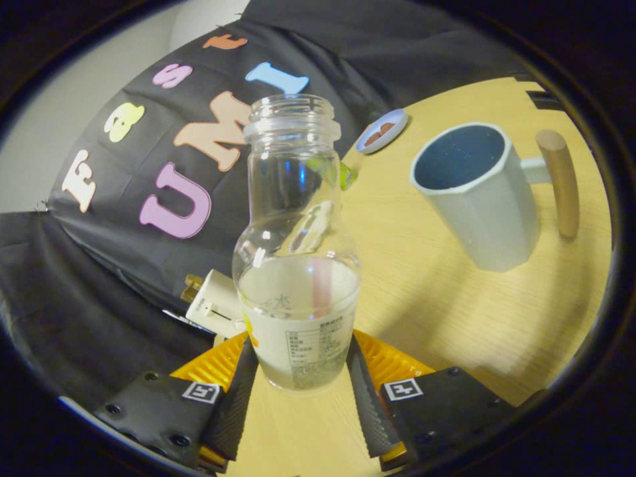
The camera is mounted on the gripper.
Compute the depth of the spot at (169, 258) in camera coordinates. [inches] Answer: That's 30.5 in.
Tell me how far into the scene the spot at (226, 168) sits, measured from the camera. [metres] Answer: About 0.775 m from the camera.
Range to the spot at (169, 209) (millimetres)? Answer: Its depth is about 746 mm.
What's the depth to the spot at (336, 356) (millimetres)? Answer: Approximately 106 mm.
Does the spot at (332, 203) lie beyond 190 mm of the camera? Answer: Nope.
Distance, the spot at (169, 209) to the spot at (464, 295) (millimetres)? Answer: Around 974 mm, point to point.
